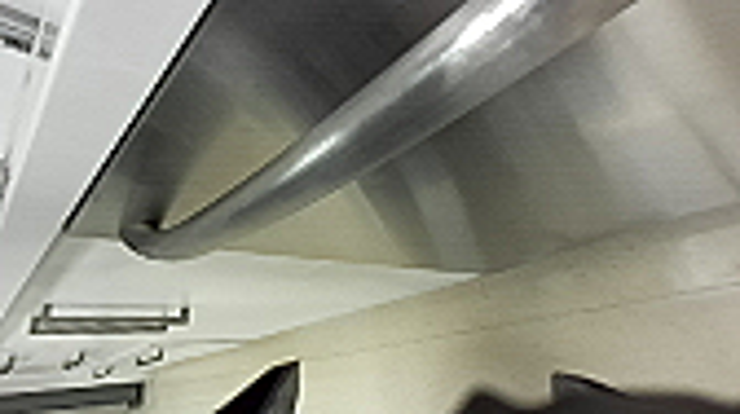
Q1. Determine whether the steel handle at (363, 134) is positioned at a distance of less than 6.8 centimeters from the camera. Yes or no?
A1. no

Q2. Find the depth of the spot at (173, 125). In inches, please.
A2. Maybe 8.3 inches.

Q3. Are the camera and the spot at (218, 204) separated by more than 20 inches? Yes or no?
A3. no

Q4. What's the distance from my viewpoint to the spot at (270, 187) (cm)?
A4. I'd estimate 18.8 centimeters.

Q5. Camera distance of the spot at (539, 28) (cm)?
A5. The depth is 12.1 centimeters.

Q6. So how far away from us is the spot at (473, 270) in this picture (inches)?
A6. I'd estimate 28.4 inches.

